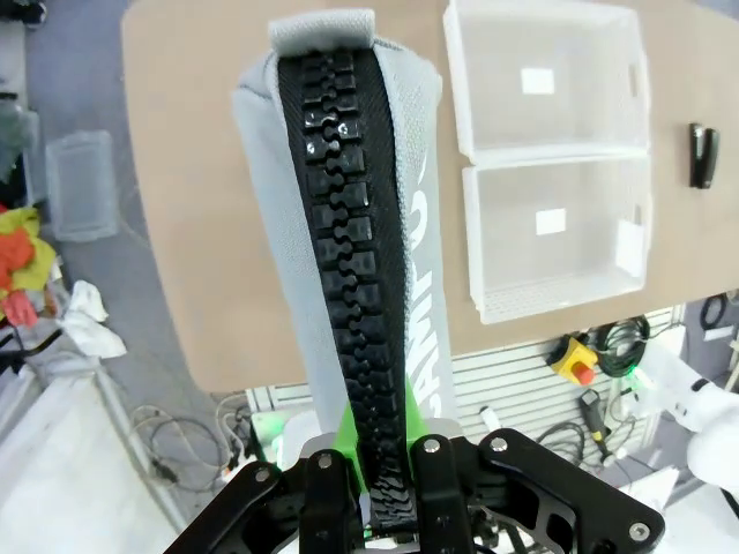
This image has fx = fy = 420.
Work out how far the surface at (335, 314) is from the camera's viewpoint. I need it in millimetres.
Around 99 millimetres.
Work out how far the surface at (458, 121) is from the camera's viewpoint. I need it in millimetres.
Around 515 millimetres.
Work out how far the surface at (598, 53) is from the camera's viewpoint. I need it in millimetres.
Around 501 millimetres.
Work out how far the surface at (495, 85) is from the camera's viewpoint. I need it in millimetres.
Around 510 millimetres.
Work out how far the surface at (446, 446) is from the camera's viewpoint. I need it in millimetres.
Around 104 millimetres.
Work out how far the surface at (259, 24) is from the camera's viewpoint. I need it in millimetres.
Around 452 millimetres.
